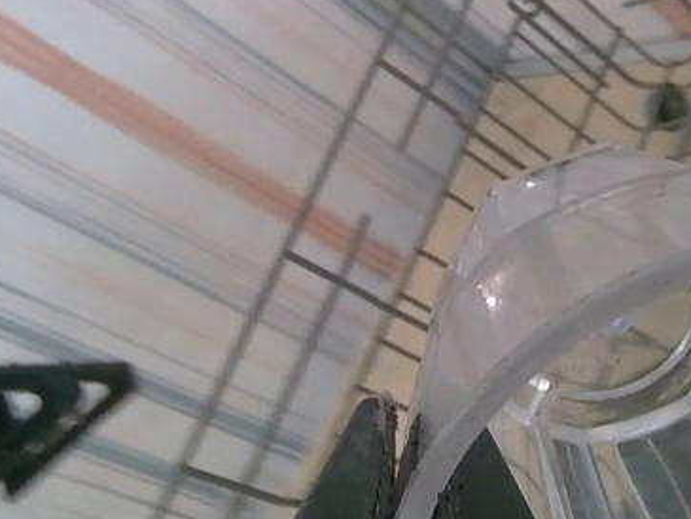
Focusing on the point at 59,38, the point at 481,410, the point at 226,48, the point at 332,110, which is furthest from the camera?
the point at 332,110

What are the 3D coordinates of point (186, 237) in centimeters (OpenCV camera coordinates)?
(-15.8, -2.3, 76.5)

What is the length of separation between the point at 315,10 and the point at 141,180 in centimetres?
25.2

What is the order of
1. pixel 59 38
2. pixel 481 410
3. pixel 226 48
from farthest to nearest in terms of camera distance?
pixel 226 48 > pixel 59 38 > pixel 481 410

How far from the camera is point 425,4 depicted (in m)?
0.786

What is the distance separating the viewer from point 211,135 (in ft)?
2.487

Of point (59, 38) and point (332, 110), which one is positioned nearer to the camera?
point (59, 38)

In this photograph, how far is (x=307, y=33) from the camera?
30.61 inches

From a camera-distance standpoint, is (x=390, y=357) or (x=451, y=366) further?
(x=390, y=357)

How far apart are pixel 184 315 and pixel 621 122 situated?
1.518 feet

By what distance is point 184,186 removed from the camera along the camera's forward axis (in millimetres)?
756

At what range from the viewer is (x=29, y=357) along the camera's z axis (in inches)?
28.67

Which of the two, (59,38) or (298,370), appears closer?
(59,38)

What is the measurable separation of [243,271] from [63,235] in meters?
0.177

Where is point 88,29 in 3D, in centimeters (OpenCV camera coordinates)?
(-24.0, -21.5, 69.7)

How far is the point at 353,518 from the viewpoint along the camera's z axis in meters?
0.068

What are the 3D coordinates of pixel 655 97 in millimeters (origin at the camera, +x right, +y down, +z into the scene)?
(224, -116, 514)

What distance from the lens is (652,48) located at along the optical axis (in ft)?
2.042

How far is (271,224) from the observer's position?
797 mm

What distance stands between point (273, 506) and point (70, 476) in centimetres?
20.1

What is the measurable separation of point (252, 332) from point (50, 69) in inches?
12.89

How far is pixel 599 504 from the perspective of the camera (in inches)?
6.09

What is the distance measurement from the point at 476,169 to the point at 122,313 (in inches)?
14.89
